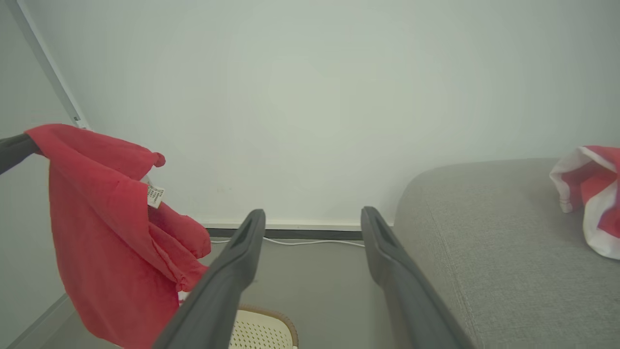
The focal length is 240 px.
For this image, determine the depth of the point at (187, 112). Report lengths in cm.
Around 70.4 cm

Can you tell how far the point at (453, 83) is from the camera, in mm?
Around 540 mm

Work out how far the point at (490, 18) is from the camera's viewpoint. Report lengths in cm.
Around 46.0 cm

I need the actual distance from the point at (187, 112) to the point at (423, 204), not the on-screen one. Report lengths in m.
Around 0.683 m

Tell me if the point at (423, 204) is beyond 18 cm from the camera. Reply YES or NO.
YES

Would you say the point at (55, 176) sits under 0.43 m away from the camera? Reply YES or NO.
YES

